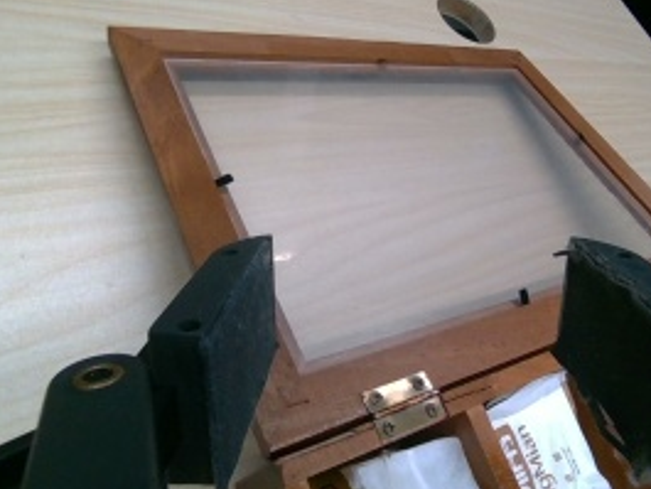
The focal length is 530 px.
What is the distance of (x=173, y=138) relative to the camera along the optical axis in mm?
203

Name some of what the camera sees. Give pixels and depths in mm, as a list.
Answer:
- brass hinge (404, 401): 157 mm

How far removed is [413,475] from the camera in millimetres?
153

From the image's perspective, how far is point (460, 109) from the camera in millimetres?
324

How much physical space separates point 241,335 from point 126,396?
0.94 inches

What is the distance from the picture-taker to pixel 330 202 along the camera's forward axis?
0.249m

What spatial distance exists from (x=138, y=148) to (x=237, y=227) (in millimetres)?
72

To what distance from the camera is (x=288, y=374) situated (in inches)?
6.04

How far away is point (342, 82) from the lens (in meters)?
0.295

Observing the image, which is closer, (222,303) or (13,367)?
(222,303)

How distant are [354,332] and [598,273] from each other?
5.53 inches

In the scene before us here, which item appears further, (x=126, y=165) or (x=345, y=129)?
(x=345, y=129)

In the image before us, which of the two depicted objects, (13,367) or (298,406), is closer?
(298,406)

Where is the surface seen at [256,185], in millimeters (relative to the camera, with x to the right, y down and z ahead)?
(-30, -26, 239)

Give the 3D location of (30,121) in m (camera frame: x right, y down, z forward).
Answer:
(-0.114, -0.048, 0.217)

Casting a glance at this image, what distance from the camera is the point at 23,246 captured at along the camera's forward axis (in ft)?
0.632

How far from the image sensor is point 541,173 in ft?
1.062

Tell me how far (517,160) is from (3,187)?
264 millimetres
